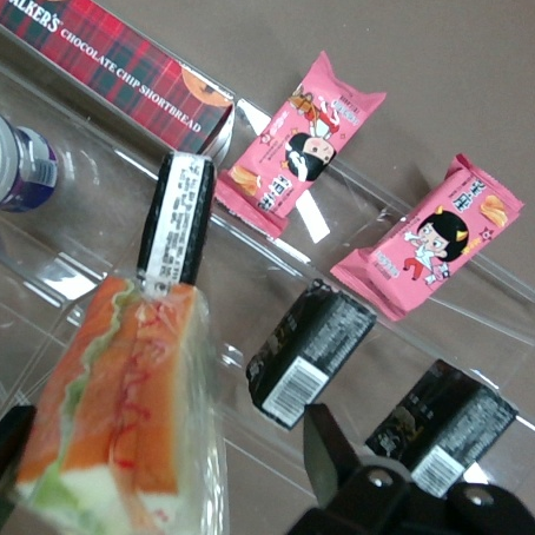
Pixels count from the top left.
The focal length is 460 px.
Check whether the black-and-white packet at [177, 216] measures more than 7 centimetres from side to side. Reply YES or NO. NO
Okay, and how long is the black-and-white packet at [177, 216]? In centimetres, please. 6.7 centimetres
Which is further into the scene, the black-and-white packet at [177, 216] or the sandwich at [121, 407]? the black-and-white packet
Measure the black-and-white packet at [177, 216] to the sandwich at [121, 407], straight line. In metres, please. 0.106 metres
